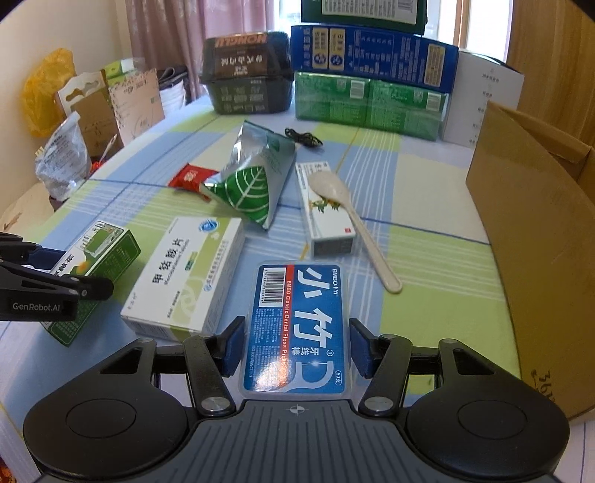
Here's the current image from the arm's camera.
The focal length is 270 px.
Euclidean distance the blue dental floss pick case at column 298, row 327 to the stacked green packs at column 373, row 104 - 16.7 inches
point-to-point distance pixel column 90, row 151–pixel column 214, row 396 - 52.6 inches
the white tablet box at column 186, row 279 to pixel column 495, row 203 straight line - 12.3 inches
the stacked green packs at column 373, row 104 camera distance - 16.0 inches
